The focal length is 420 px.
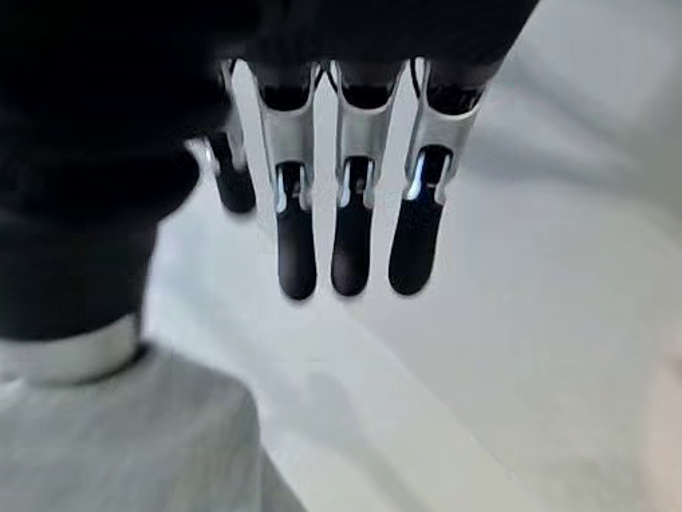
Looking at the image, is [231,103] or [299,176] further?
[299,176]

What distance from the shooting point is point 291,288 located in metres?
0.162

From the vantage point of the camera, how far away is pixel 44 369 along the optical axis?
0.118 meters

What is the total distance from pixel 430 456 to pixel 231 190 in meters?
0.392

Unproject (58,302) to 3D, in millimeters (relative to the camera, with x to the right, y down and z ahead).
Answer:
(-70, 11, 101)

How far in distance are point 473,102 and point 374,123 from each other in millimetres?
28

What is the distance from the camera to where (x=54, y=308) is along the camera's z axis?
0.103 m

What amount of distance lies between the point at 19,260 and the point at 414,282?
0.388 ft

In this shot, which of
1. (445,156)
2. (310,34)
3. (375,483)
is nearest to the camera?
(310,34)

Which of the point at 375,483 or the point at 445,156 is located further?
the point at 375,483

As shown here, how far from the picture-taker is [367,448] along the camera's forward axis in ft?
1.550

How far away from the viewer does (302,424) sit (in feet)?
1.655

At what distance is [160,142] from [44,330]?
2.95 inches

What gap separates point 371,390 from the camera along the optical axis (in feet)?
1.561

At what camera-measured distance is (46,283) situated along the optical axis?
0.314 ft

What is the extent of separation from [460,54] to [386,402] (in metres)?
0.441

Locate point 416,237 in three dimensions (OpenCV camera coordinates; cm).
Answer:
(2.6, -0.6, 14.8)

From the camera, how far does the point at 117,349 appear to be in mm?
123

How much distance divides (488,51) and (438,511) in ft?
1.580

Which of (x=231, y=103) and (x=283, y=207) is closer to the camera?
(x=231, y=103)

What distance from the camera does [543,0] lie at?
0.625ft

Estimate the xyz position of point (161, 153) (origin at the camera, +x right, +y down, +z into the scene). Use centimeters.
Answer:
(-2.9, -1.7, 6.8)

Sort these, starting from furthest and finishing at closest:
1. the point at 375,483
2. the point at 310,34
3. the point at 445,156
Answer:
1. the point at 375,483
2. the point at 445,156
3. the point at 310,34
